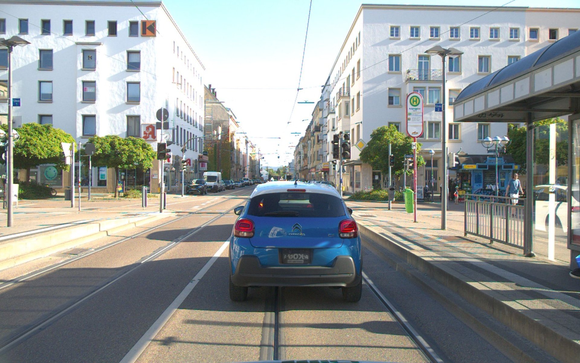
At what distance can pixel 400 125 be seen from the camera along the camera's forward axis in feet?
159

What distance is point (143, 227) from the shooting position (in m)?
15.6

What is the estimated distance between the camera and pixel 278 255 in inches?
223

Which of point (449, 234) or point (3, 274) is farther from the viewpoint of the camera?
point (449, 234)

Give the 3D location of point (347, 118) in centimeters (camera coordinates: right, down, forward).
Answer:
(614, -669, 5687)

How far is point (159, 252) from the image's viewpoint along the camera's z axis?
34.4 feet

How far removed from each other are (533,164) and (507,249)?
163cm

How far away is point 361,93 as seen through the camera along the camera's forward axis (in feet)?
161

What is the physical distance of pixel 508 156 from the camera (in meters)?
40.1

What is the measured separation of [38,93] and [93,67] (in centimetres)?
570

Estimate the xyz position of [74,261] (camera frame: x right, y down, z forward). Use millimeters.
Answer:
(-4250, 1526, 9401)

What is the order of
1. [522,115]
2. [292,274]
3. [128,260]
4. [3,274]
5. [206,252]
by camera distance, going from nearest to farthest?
[292,274] < [3,274] < [522,115] < [128,260] < [206,252]

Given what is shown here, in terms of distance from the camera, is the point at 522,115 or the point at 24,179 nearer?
the point at 522,115

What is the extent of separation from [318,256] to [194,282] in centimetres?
228

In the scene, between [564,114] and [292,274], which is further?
[564,114]

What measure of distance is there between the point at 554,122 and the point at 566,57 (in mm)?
2921

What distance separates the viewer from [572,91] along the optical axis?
7107mm

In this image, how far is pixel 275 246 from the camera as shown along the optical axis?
19.0 ft

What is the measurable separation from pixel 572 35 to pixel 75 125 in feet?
160

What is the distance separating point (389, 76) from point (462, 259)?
42.9 metres

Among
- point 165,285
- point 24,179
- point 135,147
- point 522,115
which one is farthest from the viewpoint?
point 24,179

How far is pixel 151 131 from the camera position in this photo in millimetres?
47614

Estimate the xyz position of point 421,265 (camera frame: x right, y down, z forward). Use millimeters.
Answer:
(2016, 1313, 7761)
